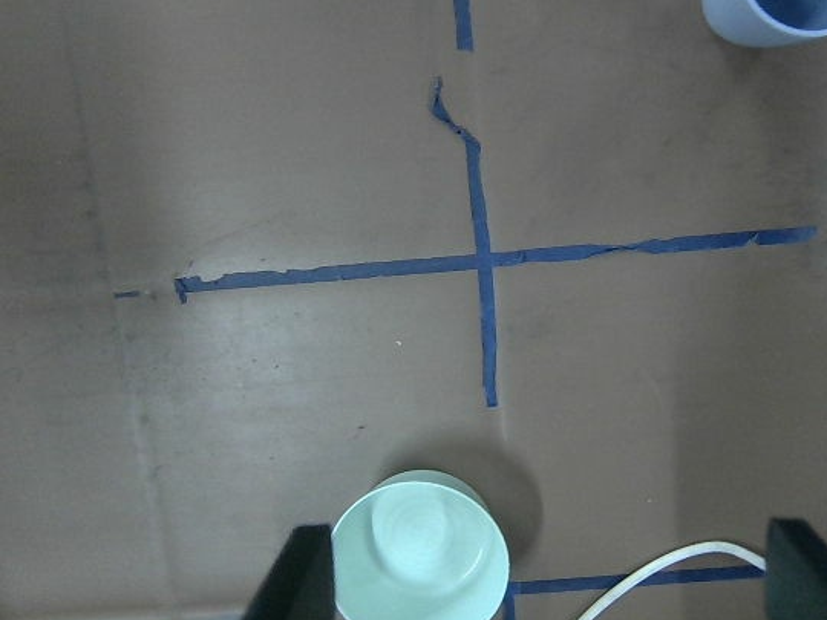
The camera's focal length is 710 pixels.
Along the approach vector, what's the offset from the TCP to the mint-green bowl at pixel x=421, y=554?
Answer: approx. 0.326 m
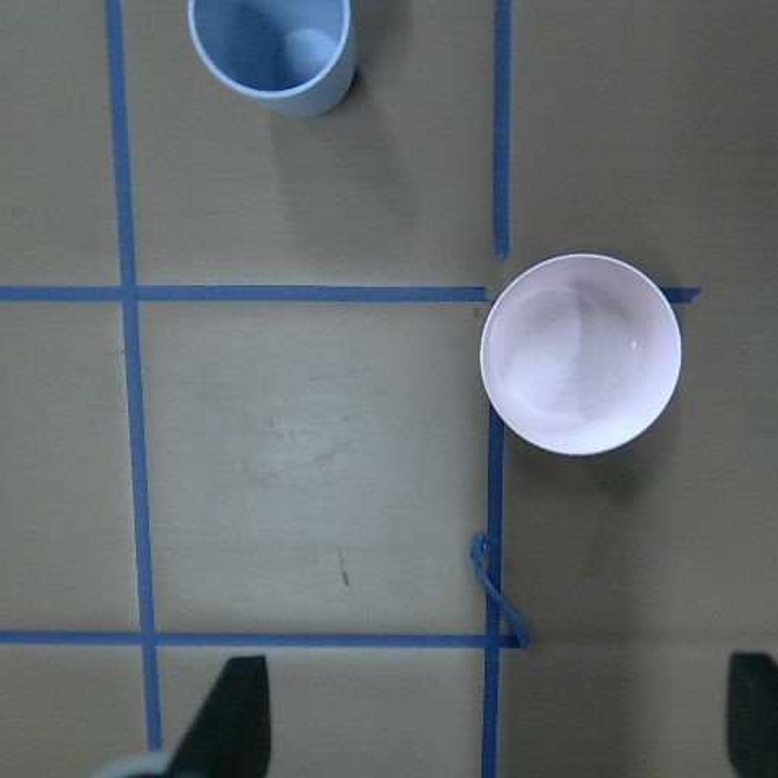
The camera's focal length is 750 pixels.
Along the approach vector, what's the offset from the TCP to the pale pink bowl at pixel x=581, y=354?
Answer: approx. 0.333 m
